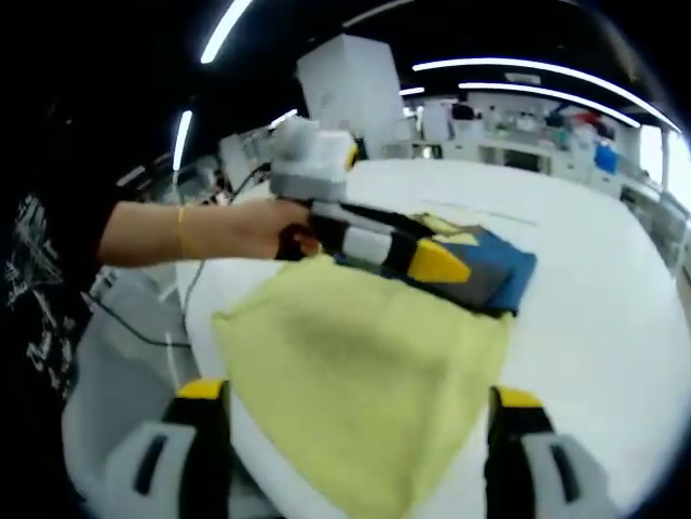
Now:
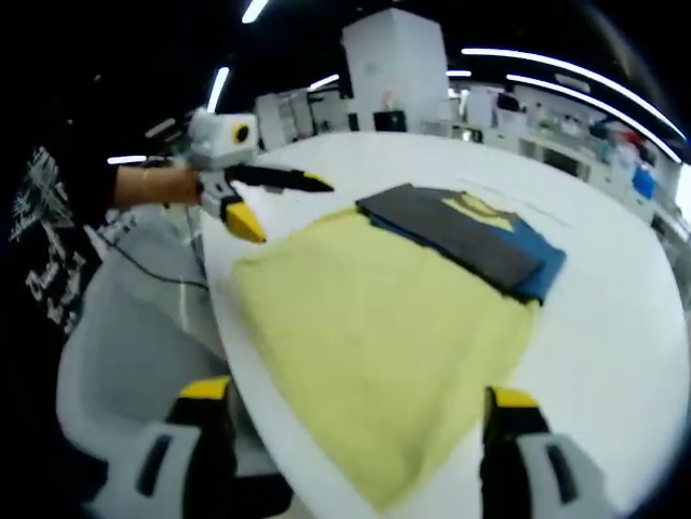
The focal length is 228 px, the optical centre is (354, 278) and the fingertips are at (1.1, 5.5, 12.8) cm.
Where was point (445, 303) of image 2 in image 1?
[416, 333]
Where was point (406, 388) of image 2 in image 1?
[388, 422]
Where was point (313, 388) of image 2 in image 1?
[298, 432]
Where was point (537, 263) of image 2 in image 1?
[506, 273]
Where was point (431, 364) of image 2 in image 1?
[409, 396]
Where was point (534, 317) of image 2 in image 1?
[509, 329]
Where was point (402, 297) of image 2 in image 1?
[372, 334]
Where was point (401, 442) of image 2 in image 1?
[390, 473]
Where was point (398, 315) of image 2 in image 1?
[371, 352]
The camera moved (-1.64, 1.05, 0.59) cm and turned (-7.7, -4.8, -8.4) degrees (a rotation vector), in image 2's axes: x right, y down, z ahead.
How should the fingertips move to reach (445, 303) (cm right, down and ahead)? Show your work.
Same point in image 1: (416, 333)
Lens distortion: too large to triangulate
Depth ≈ 21.6 cm
Right of the camera ≈ 9.2 cm
Down from the camera ≈ 2.5 cm
From the fingertips = (right, down, depth) - fingertips = (9.2, 2.5, 21.6) - (1.1, 5.5, 12.8) = (8.1, -3.0, 8.8) cm
If I closed now, would that point be between the fingertips? no
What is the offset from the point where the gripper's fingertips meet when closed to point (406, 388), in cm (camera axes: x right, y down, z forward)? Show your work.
Same point in image 1: (388, 422)
Lens distortion: too large to triangulate
Depth ≈ 16.3 cm
Right of the camera ≈ 4.2 cm
Down from the camera ≈ 8.8 cm
From the fingertips = (right, down, depth) - fingertips = (4.2, 8.8, 16.3) - (1.1, 5.5, 12.8) = (3.1, 3.3, 3.5) cm
If I closed now, would that point be between the fingertips? no
